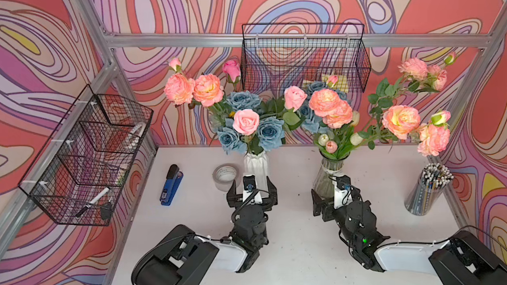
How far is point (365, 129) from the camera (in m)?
0.739
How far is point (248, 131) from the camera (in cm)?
65.0
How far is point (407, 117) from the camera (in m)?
0.624
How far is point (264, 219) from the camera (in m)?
0.694
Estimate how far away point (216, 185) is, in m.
1.087
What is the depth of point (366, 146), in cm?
78.7
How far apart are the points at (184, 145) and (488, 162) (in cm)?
113.0
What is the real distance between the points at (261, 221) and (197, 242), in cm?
18.1
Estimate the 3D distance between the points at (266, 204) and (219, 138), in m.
0.219
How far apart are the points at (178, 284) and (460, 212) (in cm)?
102.3
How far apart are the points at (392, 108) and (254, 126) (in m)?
0.304
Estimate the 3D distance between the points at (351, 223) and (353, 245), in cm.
8.1
